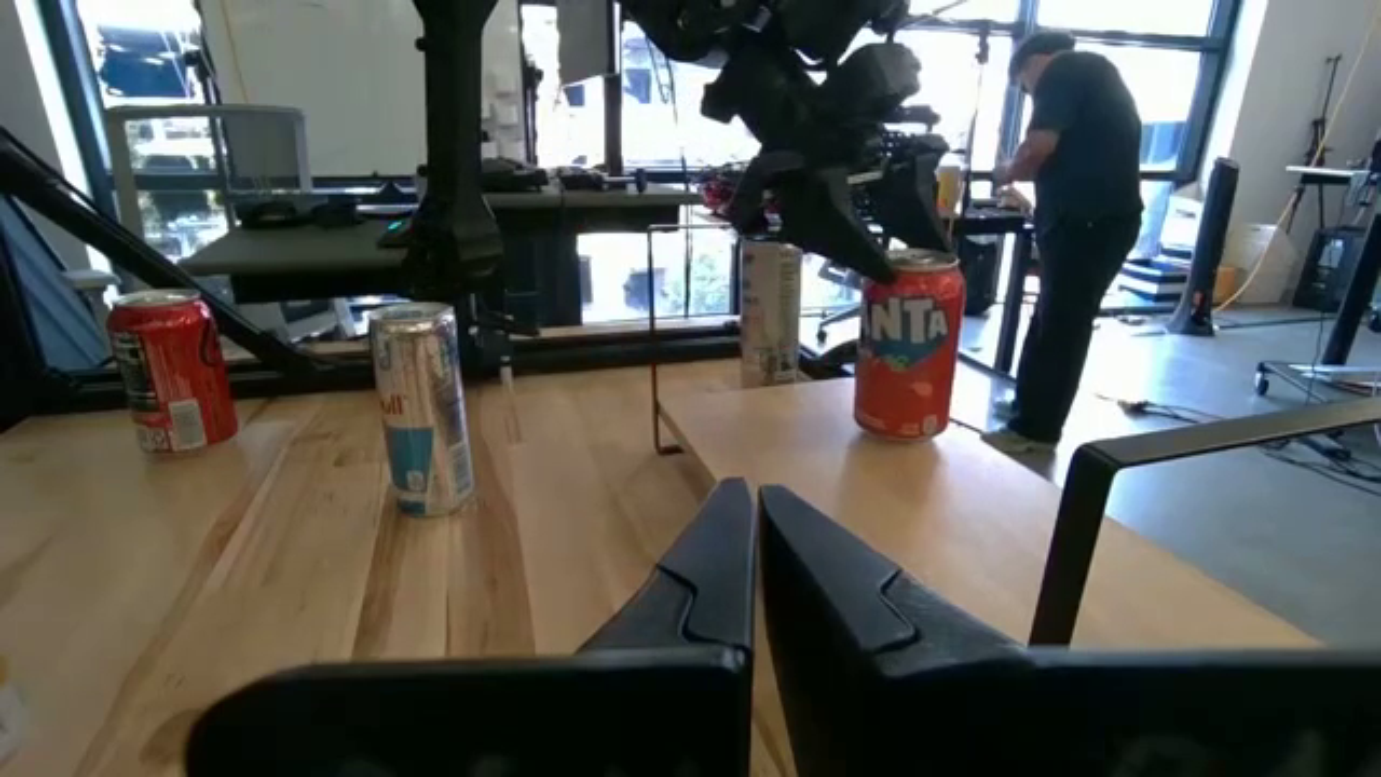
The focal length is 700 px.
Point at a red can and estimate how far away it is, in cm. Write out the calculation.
Location: (165, 344)
Endpoints: (153, 293), (190, 450)
Size in pixels = √((190 - 153)² + (450 - 293)²) = 161 px
Physical size ≈ 12.1 cm
Depth = focal length · physical size / size in pixels = 700 · 12.1 / 161 = 52.6 cm
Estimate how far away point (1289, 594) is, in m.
1.764
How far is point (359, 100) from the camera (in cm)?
308.8
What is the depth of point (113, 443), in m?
0.569
